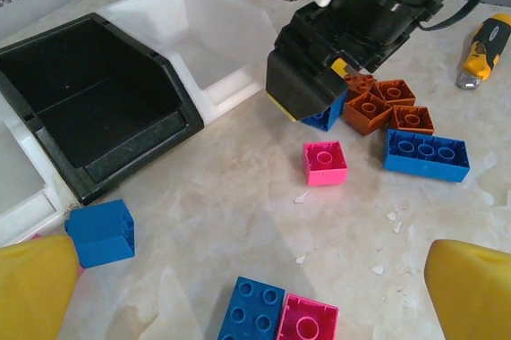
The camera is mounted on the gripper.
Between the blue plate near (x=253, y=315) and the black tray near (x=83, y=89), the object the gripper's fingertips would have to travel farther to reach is the black tray.
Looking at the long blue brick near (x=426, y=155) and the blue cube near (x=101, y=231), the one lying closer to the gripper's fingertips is the blue cube.
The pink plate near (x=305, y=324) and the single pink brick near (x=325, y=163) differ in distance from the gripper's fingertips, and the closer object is the pink plate.
